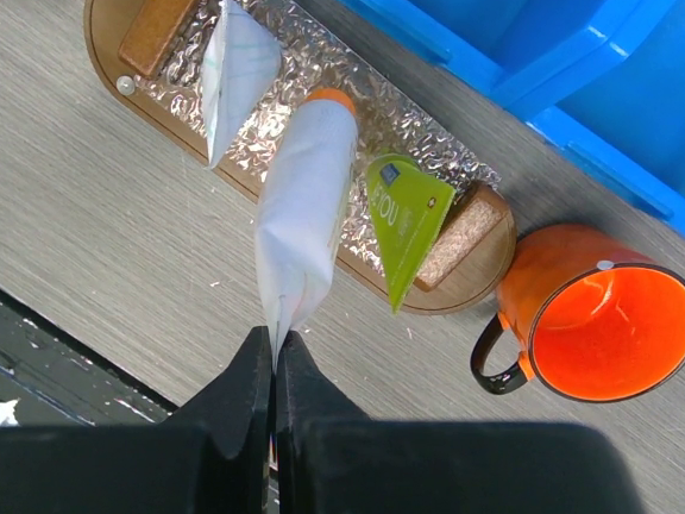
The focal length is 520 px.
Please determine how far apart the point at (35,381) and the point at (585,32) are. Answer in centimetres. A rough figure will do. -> 45 cm
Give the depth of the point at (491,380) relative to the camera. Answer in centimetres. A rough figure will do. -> 33 cm
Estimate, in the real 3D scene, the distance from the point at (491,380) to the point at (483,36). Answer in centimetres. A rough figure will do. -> 21 cm
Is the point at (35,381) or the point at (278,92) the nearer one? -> the point at (278,92)
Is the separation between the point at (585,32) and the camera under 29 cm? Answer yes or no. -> yes
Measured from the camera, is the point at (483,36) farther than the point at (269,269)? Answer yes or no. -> yes
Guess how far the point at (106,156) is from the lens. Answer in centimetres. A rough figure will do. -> 35 cm
